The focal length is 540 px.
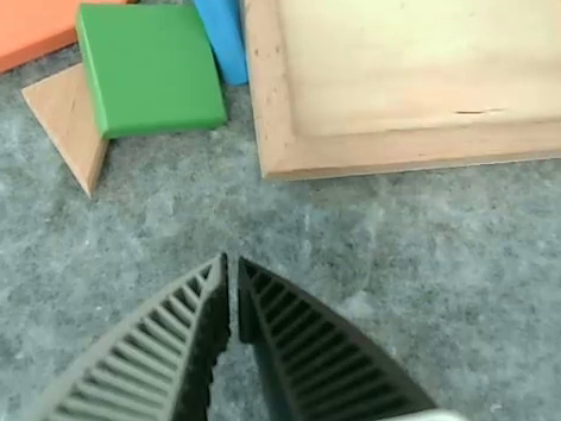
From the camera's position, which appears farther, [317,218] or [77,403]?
[317,218]

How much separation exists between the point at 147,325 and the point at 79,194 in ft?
0.20

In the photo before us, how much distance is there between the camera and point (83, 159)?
14.8cm

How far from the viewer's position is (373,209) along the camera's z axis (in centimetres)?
15.9

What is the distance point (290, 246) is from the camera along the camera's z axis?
0.509 ft

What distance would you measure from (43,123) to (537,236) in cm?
14.7

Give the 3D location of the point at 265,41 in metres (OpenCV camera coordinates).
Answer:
(-0.004, -0.048, 0.153)

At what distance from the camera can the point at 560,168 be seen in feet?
0.55

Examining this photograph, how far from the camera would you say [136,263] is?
15.0 cm

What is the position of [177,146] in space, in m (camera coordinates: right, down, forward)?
(-0.030, -0.018, 0.156)

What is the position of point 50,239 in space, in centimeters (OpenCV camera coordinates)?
(-6.3, 0.8, 14.8)

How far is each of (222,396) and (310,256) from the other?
4.5 centimetres

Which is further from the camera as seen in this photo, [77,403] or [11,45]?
[11,45]

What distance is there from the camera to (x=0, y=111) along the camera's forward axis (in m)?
0.15

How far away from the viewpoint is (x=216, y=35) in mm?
154

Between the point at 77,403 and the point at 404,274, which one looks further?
the point at 404,274

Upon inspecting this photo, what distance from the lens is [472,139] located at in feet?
0.52

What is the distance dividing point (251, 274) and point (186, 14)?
0.261 feet

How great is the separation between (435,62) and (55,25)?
0.369ft

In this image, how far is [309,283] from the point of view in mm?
154
